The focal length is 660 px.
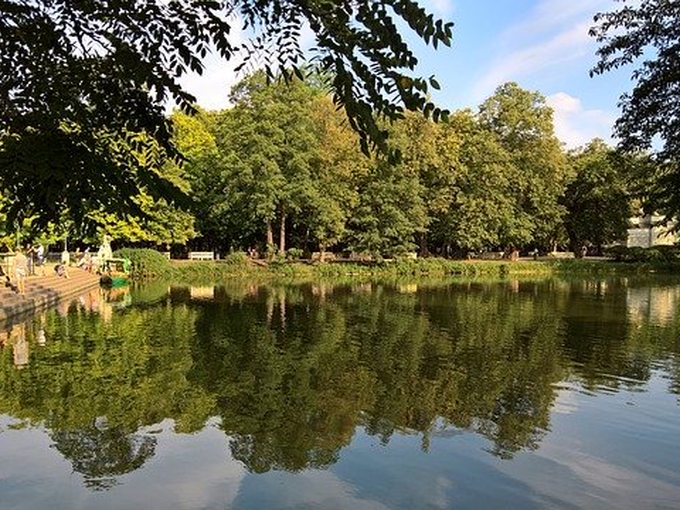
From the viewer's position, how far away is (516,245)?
5779cm

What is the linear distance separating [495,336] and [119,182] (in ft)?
48.4

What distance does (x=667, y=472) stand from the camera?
24.2 ft

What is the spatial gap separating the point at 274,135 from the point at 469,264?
58.3 ft

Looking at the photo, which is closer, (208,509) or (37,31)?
(37,31)

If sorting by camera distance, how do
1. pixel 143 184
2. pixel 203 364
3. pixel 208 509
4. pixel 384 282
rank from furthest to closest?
pixel 384 282 → pixel 203 364 → pixel 208 509 → pixel 143 184

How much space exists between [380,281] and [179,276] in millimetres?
12509

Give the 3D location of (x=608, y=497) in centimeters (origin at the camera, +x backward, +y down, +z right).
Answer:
(-658, 236, 260)

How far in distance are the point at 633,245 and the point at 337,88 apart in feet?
224

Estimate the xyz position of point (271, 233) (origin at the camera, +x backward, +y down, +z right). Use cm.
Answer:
(-4695, -157, -492)

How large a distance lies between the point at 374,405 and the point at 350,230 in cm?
3964

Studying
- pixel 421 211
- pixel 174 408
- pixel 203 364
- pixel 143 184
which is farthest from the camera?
pixel 421 211

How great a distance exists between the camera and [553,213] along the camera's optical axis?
182ft

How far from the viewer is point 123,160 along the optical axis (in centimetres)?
398

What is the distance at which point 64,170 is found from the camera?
332cm

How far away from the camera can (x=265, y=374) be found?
11654 mm

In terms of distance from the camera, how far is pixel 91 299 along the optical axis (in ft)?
86.6

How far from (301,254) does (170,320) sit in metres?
29.1

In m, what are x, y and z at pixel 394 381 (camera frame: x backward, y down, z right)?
(-11.33, 2.16, 0.92)

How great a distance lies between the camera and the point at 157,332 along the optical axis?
16.8 metres

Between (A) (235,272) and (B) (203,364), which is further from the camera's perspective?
(A) (235,272)

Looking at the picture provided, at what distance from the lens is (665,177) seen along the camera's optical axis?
30.8ft

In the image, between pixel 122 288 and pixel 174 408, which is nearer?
pixel 174 408
